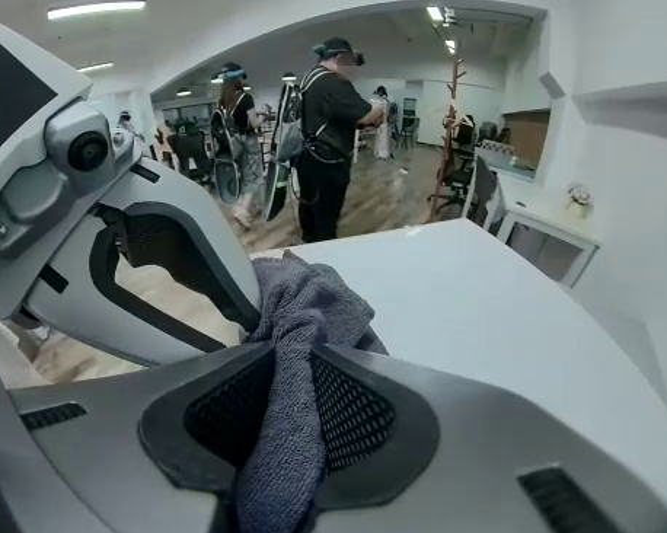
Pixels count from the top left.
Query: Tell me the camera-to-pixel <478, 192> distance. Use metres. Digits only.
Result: 1.96
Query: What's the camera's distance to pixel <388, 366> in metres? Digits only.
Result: 0.09
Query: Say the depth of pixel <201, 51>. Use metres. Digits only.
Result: 2.07
